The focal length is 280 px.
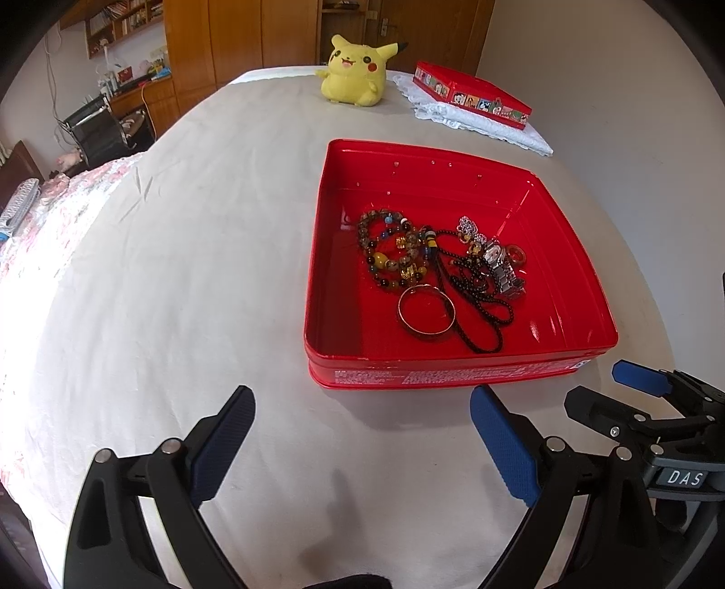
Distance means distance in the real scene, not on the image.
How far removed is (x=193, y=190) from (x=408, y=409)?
355mm

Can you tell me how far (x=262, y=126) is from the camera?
0.385 meters

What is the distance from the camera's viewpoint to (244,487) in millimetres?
150

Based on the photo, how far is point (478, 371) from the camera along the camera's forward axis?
0.545 ft

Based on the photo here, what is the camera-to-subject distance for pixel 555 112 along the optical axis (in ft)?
3.089

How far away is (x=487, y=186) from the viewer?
0.956 ft

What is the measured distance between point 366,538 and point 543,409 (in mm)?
179

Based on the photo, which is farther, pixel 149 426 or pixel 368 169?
pixel 368 169

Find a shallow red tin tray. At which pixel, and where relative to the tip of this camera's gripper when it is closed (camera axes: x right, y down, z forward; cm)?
(458, 373), offset (6.1, 0.6, 3.5)

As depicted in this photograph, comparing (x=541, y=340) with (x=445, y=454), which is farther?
(x=541, y=340)

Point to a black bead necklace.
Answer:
[480, 298]

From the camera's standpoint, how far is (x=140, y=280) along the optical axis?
220 millimetres

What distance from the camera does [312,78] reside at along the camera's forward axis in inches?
22.46

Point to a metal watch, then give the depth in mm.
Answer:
(500, 265), 241 mm

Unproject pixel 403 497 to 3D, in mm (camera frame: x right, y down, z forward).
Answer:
(28, 131, 159)

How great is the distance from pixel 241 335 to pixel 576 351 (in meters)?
0.254

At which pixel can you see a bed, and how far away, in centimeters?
[181, 271], 22.9 centimeters

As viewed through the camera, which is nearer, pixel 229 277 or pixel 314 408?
pixel 314 408

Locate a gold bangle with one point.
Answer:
[426,312]

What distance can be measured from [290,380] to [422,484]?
0.401ft

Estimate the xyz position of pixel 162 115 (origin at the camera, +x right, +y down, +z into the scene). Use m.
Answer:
(-1.587, -1.534, 1.365)

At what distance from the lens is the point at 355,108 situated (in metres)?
0.450
